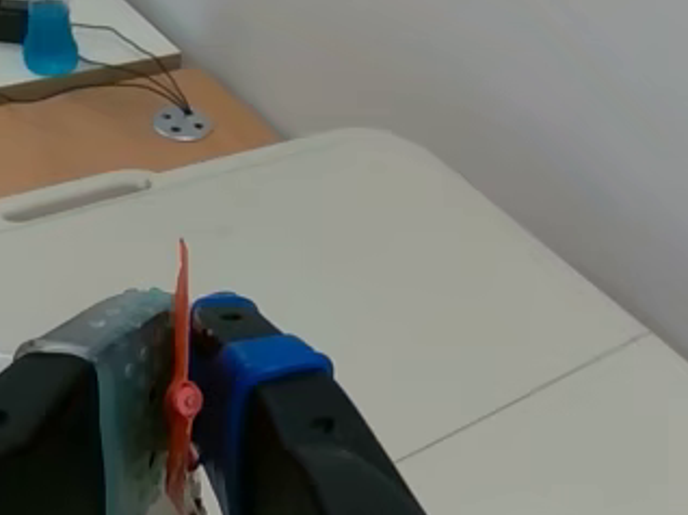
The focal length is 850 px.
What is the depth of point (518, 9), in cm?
71.2
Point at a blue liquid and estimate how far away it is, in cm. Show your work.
Pixel: (48, 46)
Opposite edges: (50, 1), (50, 74)
Size in the image = 74 − 1 = 73 px
Actual size ≈ 9.1 cm
Distance from the camera = focal length × actual size ÷ size in the image = 850 × 9.1 ÷ 73 = 106.0 cm
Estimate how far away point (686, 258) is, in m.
0.654
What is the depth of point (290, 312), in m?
0.514
